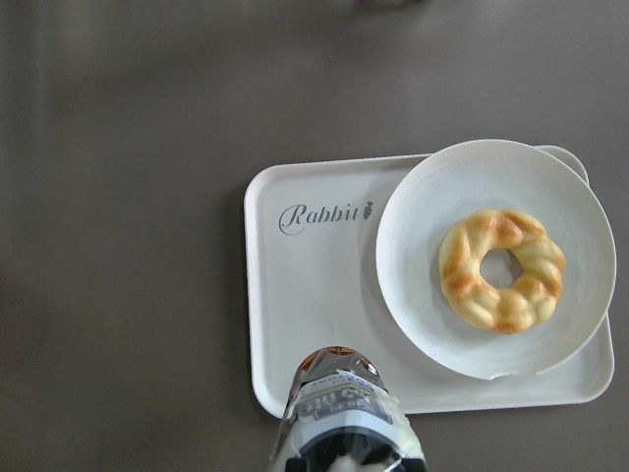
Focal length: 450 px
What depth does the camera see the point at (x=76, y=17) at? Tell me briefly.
Somewhere near 45.3 cm.
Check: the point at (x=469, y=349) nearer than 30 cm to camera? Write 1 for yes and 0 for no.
0
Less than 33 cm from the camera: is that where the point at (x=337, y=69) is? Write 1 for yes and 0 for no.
0
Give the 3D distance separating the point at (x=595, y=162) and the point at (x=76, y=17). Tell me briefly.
It's about 51.9 cm.
